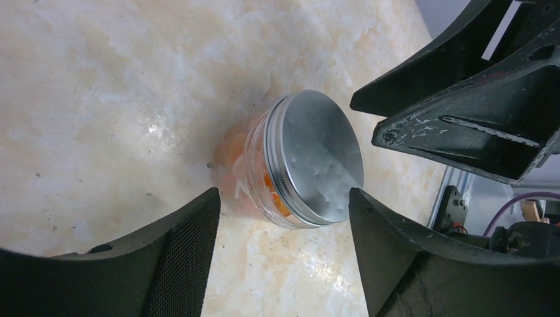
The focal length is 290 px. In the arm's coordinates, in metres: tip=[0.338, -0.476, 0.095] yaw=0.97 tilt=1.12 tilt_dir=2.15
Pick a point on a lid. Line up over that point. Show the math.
Lid: at (312, 152)
Where the gripper would land: (279, 195)
Gap right in the image ≈ 0.020 m
Gap up in the image ≈ 0.024 m
Image right, in the arm's axes = (cos(yaw), sin(yaw)) = (cos(0.97), sin(0.97)) = (0.565, 0.825)
Image up, in the arm's axes = (-sin(yaw), cos(yaw)) = (-0.825, 0.565)
Move = gap right * image right + gap up * image up = 0.020 * (0.565, 0.825) + 0.024 * (-0.825, 0.565) = (-0.008, 0.030) m
New position = tip + move = (0.338, -0.476) + (-0.008, 0.030) = (0.330, -0.446) m
Length of the move = sqrt((-0.008)^2 + 0.030^2) = 0.031 m
Lined up before the move (within 0.02 m)? 0.031 >= 0.02, so no
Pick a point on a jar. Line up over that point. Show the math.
Jar: at (288, 166)
Where the gripper would land: (279, 195)
Gap right in the image ≈ -0.001 m
Gap up in the image ≈ 0.015 m
Image right, in the arm's axes = (cos(yaw), sin(yaw)) = (cos(0.97), sin(0.97)) = (0.565, 0.825)
Image up, in the arm's axes = (-sin(yaw), cos(yaw)) = (-0.825, 0.565)
Move = gap right * image right + gap up * image up = -0.001 * (0.565, 0.825) + 0.015 * (-0.825, 0.565) = (-0.013, 0.008) m
New position = tip + move = (0.338, -0.476) + (-0.013, 0.008) = (0.325, -0.468) m
Length of the move = sqrt((-0.013)^2 + 0.008^2) = 0.015 m
Lined up before the move (within 0.02 m)? 0.015 < 0.02, so yes
